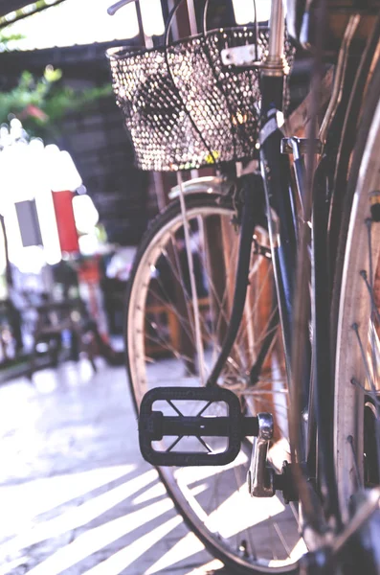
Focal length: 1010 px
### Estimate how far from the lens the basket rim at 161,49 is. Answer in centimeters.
171

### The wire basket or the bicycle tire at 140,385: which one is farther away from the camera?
bicycle tire

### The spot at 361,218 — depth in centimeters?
140

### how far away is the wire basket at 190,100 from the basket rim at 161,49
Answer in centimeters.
10

